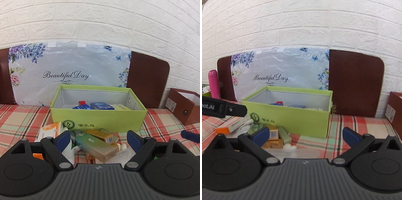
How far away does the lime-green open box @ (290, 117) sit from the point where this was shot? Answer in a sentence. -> The lime-green open box @ (290, 117) has a depth from the camera of 304 mm.
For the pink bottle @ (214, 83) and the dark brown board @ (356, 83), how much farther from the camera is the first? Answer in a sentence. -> The front-to-back separation from the dark brown board @ (356, 83) back to the pink bottle @ (214, 83) is 132 mm.
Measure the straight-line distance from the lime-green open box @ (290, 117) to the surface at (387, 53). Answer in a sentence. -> Measured point to point, the lime-green open box @ (290, 117) and the surface at (387, 53) are 424 mm apart.
